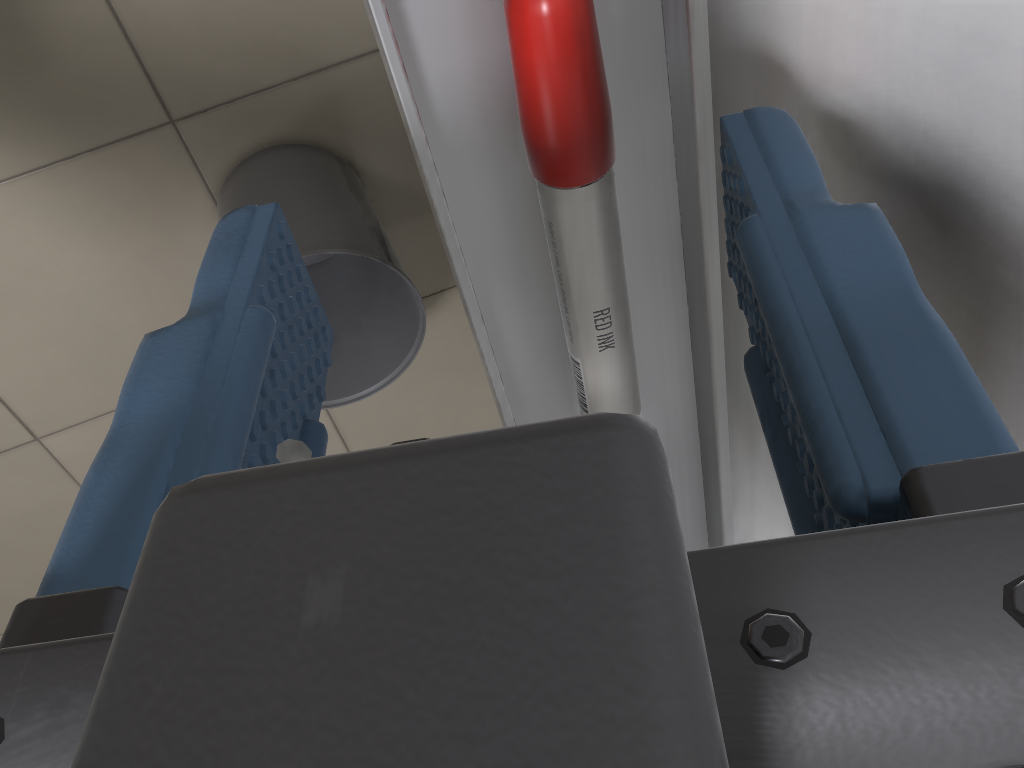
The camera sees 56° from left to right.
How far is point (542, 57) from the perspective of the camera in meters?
0.182

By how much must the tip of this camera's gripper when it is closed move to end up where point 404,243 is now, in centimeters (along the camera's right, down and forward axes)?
(-15.6, -18.0, 125.3)

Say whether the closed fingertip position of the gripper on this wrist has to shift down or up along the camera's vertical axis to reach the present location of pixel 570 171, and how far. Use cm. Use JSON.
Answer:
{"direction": "up", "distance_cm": 2.0}

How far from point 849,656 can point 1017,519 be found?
0.017 metres

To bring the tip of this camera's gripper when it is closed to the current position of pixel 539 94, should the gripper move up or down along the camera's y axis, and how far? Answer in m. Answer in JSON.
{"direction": "up", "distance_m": 0.032}

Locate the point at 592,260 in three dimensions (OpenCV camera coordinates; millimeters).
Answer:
(18, -28, 220)

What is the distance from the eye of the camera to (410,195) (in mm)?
1356

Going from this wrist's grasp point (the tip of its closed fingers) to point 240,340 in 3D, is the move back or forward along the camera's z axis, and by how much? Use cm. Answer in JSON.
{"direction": "back", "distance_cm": 3.1}

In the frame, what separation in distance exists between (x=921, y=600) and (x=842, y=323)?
0.043 m

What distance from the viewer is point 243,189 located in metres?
1.192

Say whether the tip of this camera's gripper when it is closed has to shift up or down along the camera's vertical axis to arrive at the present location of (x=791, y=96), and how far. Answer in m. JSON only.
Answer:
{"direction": "up", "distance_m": 0.026}

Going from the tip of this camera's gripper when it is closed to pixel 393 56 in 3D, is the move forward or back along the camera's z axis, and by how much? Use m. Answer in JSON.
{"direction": "forward", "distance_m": 0.026}

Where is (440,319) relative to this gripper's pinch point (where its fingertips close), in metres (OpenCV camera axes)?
(-0.113, -0.078, 1.375)

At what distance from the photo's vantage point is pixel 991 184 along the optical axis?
0.123 meters

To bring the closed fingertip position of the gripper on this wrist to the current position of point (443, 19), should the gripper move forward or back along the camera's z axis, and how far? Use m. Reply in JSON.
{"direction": "forward", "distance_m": 0.033}

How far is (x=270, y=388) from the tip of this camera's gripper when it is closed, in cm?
4.8

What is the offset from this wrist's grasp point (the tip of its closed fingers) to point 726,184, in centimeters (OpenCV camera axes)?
(3.2, -0.5, -1.2)

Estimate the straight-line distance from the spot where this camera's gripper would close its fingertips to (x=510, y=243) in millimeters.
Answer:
77

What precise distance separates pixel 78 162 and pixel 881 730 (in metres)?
1.281

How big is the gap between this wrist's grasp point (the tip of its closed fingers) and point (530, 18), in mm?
47
